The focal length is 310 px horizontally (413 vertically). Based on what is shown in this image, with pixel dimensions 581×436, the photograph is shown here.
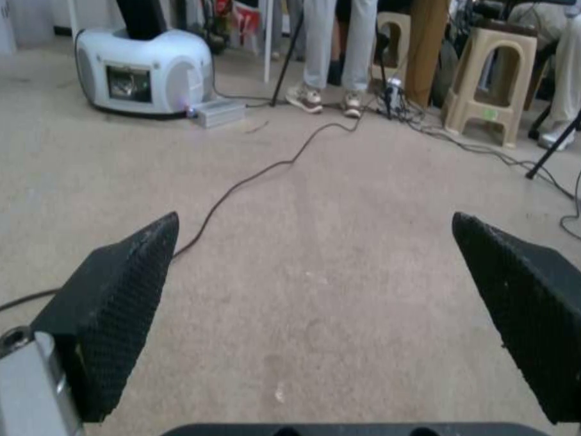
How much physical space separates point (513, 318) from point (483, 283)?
0.046ft

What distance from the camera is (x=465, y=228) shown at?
109 mm

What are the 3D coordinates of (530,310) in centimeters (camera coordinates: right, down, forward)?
(6.6, 1.9, 8.5)

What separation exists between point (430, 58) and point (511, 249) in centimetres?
220.4

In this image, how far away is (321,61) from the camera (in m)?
1.542

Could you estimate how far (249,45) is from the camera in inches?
99.00

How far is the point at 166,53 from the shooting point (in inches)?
47.91

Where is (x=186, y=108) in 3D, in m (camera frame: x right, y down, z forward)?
(-0.431, -0.343, 1.306)

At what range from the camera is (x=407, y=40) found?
6.710 ft

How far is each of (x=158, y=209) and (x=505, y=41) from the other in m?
1.661

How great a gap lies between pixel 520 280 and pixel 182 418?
485 millimetres

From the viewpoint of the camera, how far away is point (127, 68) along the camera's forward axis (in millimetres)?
1193

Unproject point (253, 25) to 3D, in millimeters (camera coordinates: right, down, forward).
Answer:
(-287, -1130, 2446)

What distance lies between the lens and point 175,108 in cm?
130.0

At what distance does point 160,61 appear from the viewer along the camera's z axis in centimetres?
120.3

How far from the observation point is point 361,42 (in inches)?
62.70

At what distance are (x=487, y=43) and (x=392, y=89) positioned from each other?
46.7 centimetres
